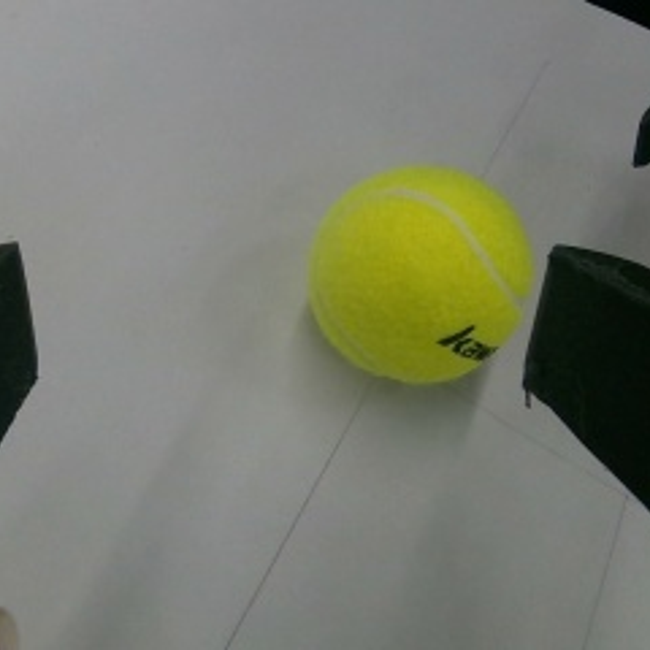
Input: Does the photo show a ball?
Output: yes
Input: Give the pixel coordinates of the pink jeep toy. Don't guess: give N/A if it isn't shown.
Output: N/A
